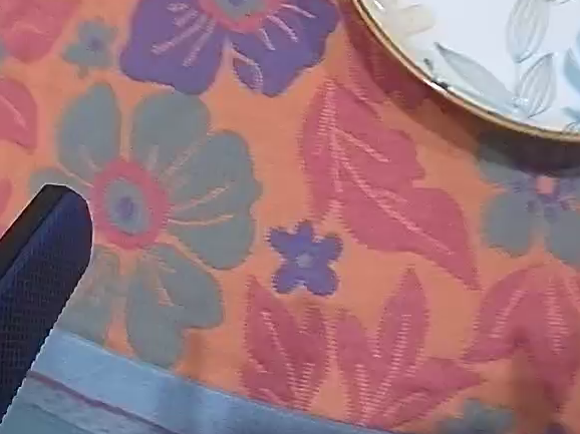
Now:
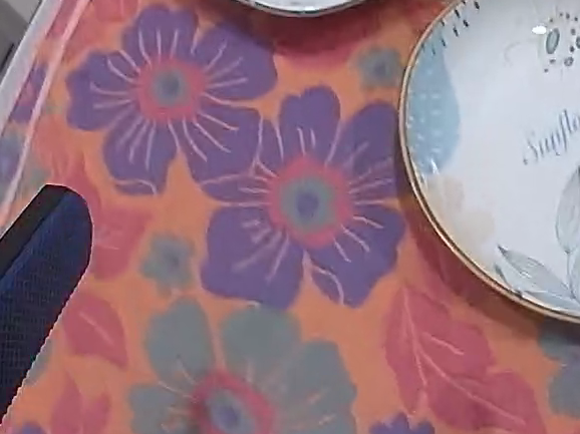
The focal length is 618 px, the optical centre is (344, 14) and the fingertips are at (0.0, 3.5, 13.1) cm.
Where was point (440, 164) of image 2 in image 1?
out of view
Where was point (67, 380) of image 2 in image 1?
out of view
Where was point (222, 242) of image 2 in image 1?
[146, 25]
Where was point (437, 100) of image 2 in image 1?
out of view
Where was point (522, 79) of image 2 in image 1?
out of view
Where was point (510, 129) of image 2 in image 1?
out of view
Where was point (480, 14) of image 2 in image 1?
out of view
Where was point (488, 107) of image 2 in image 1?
out of view
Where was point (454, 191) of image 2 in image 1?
out of view
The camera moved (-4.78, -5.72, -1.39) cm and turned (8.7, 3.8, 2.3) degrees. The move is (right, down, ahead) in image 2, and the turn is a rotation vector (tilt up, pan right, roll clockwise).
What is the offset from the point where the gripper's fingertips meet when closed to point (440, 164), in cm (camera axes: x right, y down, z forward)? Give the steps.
Match in image 1: out of view, so can't triangulate
Estimated depth ~ 28.5 cm
Right of the camera ~ 4.6 cm
Down from the camera ~ 7.1 cm
Offset = (right, down, depth) - fingertips = (4.6, 7.1, 28.5) - (0.0, 3.5, 13.1) = (4.6, 3.6, 15.4) cm
Between the fingers? no
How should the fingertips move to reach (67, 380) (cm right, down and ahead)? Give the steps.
Match in image 1: out of view, so can't triangulate
Estimated depth ~ 21.7 cm
Right of the camera ~ -12.2 cm
Down from the camera ~ 16.1 cm
Offset = (right, down, depth) - fingertips = (-12.2, 16.1, 21.7) - (0.0, 3.5, 13.1) = (-12.2, 12.6, 8.6) cm
Between the fingers? no
